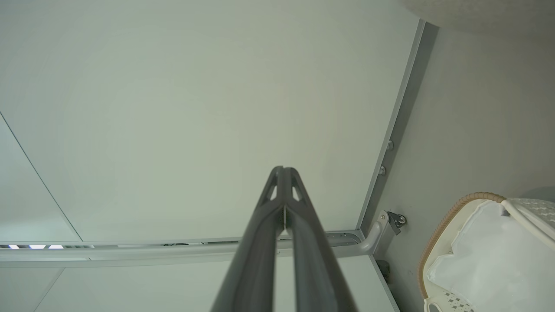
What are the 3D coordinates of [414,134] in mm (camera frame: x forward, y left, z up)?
(680, -443, 66)

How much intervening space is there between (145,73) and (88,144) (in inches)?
11.50

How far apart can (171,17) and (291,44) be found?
0.296m

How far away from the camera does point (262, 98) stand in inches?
24.26

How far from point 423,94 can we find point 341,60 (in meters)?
0.286

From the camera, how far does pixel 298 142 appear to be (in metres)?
0.696

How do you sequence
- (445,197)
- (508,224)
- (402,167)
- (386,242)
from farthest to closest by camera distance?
1. (386,242)
2. (402,167)
3. (445,197)
4. (508,224)

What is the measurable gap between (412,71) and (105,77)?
871 millimetres

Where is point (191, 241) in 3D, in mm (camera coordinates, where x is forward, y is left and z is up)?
(875, 356, -356)

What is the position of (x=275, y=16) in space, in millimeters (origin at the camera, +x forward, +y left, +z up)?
(516, 4, 342)

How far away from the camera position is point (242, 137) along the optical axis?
26.32 inches

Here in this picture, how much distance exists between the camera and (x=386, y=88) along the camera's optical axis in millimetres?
624

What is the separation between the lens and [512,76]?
1.292 ft

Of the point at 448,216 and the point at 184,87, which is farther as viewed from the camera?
the point at 184,87

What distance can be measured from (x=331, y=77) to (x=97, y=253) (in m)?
0.984

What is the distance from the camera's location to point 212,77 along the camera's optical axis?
574 mm

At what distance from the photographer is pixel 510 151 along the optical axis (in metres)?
0.402

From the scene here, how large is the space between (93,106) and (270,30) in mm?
523

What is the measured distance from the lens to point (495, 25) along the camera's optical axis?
0.202 meters

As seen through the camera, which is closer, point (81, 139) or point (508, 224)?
point (508, 224)

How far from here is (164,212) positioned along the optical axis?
782 mm

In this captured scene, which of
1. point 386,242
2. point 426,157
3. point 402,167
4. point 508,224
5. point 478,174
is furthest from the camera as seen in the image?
point 386,242
